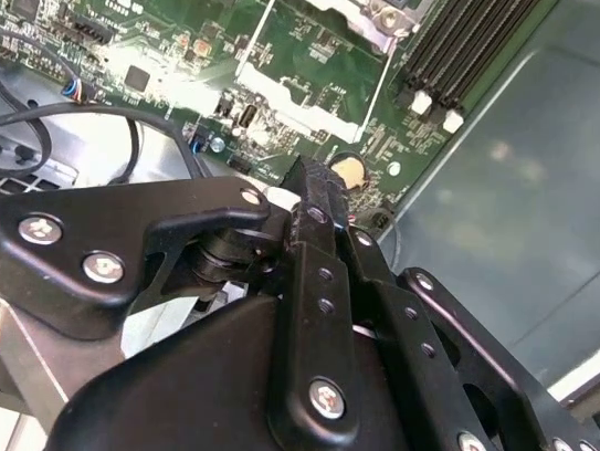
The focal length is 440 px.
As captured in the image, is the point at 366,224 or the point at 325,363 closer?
the point at 325,363

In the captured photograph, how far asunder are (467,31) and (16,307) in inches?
8.72

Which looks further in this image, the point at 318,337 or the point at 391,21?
the point at 391,21

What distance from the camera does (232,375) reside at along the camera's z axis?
0.219ft

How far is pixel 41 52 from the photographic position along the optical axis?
209 mm

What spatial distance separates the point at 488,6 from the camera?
20.8 cm

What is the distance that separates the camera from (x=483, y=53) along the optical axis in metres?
0.220

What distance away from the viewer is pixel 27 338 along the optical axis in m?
0.063

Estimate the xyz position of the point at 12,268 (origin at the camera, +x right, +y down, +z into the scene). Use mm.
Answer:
(-42, 6, 62)

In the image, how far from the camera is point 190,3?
20.1cm

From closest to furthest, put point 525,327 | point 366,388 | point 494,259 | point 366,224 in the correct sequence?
1. point 366,388
2. point 525,327
3. point 494,259
4. point 366,224

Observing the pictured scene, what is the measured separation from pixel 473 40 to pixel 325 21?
7.4cm

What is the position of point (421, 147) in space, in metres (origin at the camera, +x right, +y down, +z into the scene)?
(0.068, -0.044, 0.248)

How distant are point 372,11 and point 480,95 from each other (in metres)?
0.075

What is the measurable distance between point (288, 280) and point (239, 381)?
28 millimetres

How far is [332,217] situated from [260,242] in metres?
0.028

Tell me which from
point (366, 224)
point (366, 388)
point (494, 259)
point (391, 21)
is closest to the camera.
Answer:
point (366, 388)

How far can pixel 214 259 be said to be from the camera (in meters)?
0.108

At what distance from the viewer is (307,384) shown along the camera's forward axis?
64mm

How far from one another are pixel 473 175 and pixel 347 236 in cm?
11.8

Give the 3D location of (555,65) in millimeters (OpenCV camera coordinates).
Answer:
(114, -72, 197)

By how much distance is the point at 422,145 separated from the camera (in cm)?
24.8

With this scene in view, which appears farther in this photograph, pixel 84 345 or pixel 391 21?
pixel 391 21
